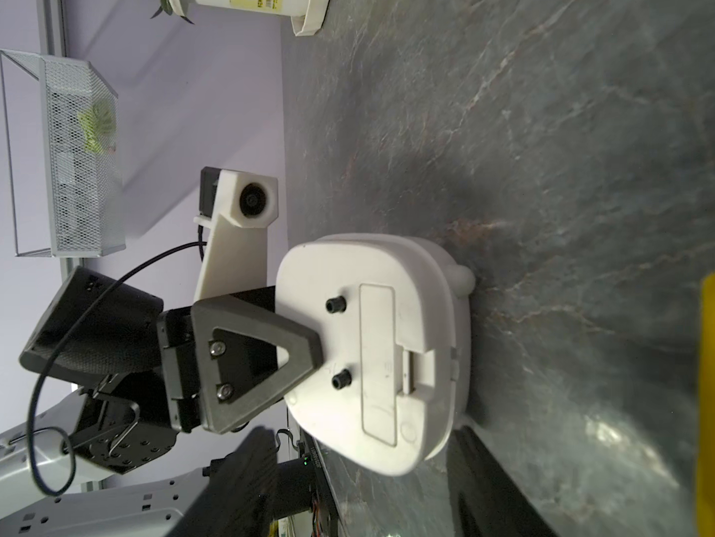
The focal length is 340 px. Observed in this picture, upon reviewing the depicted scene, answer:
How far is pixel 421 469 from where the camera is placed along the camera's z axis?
7.72 inches

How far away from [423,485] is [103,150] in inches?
24.32

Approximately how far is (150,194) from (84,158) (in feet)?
0.46

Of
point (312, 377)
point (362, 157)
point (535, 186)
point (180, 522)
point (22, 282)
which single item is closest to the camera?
point (180, 522)

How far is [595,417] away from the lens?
96mm

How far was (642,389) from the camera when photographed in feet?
0.28

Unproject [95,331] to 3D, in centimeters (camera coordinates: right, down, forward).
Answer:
(-16.9, 3.7, 21.7)

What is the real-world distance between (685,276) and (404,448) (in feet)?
0.32

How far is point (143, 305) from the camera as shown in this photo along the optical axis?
248 mm

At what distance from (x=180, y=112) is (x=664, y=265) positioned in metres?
0.74

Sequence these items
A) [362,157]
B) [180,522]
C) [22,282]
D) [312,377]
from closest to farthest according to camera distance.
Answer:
[180,522], [312,377], [362,157], [22,282]

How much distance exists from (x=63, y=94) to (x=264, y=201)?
493mm

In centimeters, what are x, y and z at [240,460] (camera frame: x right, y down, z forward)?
(-2.7, 4.1, 8.0)

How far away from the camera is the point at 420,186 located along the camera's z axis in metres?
0.18

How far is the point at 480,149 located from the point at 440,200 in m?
0.03

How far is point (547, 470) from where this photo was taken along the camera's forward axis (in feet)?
0.37

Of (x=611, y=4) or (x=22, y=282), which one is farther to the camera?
(x=22, y=282)

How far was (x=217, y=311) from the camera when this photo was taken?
171mm

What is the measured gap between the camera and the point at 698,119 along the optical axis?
70 millimetres

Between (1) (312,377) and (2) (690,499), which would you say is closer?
(2) (690,499)

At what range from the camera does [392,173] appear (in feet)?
0.68

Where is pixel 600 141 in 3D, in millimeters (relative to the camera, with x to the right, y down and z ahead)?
(65, -32, 89)

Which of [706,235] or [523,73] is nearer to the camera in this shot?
[706,235]
